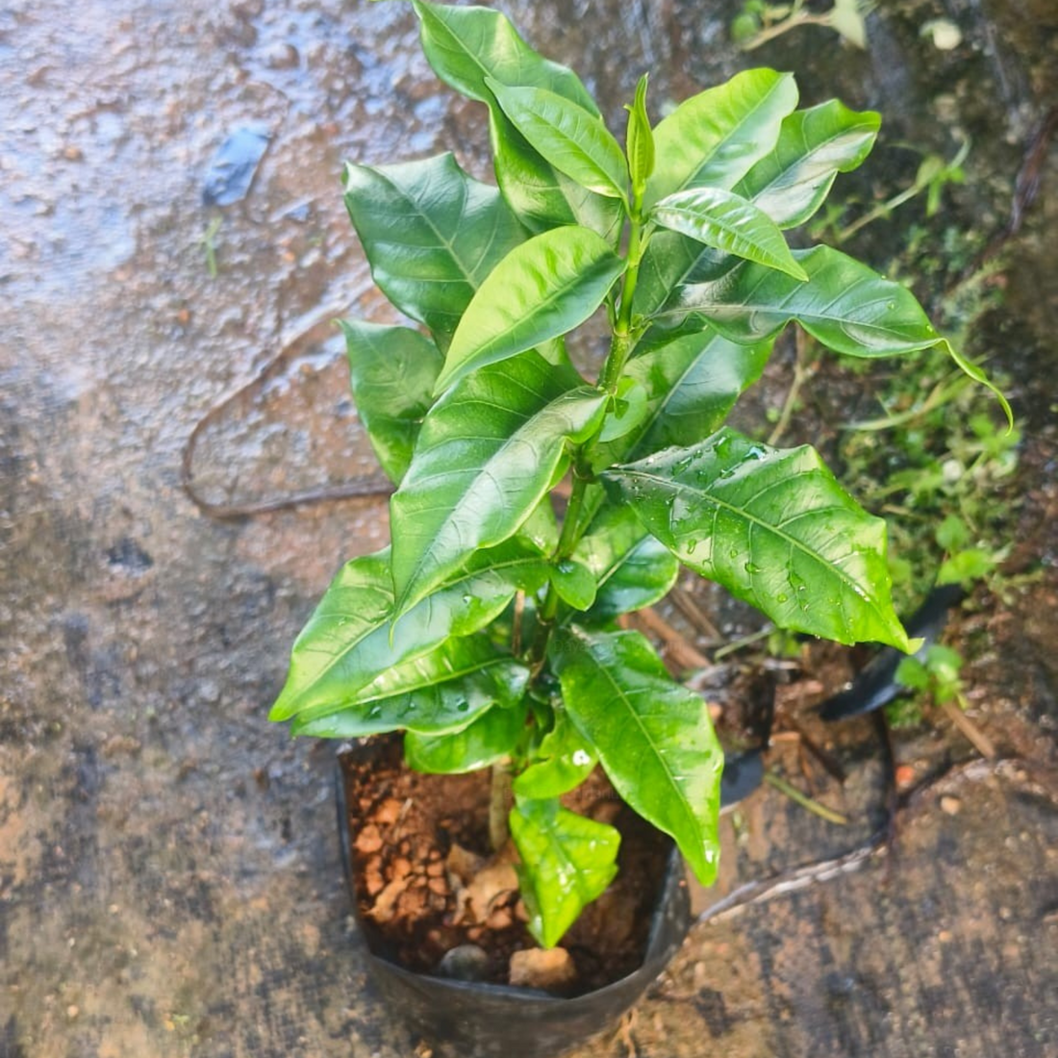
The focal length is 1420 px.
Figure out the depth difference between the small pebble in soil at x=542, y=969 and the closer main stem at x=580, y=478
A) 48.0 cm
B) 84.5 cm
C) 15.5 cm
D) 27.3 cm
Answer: C
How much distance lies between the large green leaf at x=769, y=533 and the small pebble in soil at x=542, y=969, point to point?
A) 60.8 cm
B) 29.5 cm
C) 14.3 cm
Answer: B
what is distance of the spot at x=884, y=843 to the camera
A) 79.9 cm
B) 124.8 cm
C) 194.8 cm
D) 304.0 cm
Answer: A
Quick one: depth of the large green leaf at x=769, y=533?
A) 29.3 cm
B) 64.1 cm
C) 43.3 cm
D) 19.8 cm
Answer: C
